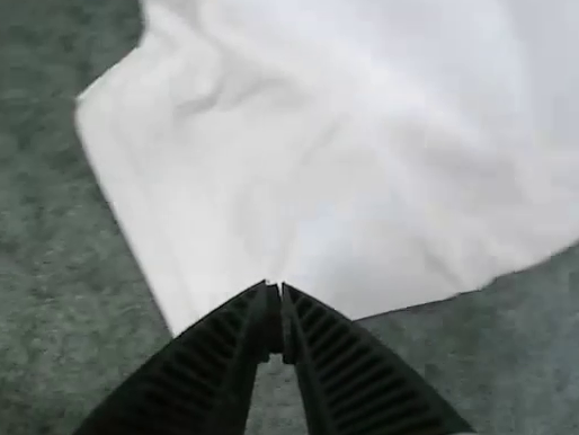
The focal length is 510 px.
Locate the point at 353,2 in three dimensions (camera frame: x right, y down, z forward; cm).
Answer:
(2.2, -7.3, 17.7)

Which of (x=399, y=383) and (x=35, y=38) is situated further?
(x=35, y=38)

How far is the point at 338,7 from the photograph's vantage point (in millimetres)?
176

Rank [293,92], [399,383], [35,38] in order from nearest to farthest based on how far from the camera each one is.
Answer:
1. [399,383]
2. [35,38]
3. [293,92]

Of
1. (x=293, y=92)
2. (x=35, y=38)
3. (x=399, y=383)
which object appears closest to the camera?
(x=399, y=383)

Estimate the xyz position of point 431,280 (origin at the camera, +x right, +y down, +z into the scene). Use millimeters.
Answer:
(61, 27, 216)

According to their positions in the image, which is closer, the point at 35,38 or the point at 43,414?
the point at 35,38

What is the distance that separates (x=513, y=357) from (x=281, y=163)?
5.86 inches

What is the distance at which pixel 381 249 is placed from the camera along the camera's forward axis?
8.14 inches

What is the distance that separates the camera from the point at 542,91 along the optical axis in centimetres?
20.2

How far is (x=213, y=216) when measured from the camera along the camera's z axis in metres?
0.19

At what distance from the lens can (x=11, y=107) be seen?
164 millimetres

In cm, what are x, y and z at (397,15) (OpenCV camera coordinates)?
(3.8, -7.1, 18.1)

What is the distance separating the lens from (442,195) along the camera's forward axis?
20.5 centimetres

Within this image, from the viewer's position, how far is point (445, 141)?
19.9 centimetres

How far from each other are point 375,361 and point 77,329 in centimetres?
12.9

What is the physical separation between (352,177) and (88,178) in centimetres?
9.3

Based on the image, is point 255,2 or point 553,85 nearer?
point 255,2

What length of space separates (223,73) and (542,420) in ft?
0.76

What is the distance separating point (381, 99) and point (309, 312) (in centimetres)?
9.9

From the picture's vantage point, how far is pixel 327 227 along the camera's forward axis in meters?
0.20

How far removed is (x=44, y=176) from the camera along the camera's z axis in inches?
6.77

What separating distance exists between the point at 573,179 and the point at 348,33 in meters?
0.12
